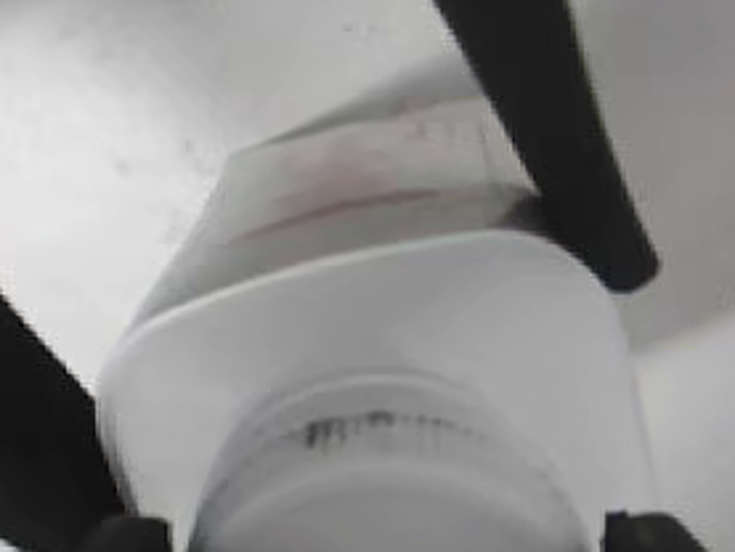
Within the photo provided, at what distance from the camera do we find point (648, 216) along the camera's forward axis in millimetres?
221

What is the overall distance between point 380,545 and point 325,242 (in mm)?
35

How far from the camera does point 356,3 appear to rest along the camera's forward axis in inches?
8.44

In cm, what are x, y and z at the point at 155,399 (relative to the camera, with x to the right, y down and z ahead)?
(-2.1, 1.2, 12.8)

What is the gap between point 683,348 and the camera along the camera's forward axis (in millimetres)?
226

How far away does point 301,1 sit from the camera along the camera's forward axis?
21.5 cm

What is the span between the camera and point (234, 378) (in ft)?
0.41

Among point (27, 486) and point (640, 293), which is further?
point (640, 293)

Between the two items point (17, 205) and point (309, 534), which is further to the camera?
point (17, 205)

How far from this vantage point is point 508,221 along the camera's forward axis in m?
0.13

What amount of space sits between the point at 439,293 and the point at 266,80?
0.344 feet

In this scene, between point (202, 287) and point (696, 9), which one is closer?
point (202, 287)

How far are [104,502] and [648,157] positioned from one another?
0.384 ft

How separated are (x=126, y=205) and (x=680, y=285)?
97 mm

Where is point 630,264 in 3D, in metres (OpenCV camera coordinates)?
(0.028, -0.001, 0.136)

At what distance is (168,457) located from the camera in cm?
12.9

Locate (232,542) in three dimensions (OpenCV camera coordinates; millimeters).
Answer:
(-11, 22, 104)

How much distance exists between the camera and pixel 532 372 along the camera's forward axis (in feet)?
0.41

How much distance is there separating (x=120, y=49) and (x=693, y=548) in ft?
0.47

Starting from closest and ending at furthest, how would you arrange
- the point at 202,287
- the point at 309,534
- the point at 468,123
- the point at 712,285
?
the point at 309,534
the point at 202,287
the point at 468,123
the point at 712,285

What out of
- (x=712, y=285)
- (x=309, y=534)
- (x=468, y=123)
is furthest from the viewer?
(x=712, y=285)

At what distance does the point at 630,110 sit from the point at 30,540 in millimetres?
124

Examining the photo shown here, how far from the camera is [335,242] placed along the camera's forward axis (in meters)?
0.13
